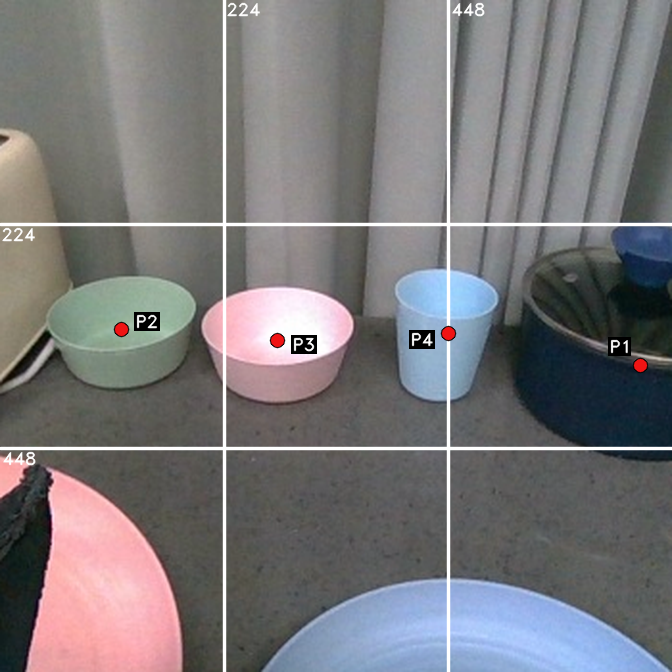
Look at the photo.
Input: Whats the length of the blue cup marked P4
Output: 4.0 inches
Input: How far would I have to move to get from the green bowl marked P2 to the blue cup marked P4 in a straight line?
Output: 11.0 inches
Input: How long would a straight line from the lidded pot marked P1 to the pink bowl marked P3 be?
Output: 10.9 inches
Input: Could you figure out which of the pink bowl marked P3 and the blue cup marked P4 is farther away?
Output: the pink bowl
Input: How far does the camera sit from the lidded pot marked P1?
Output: 18.9 inches
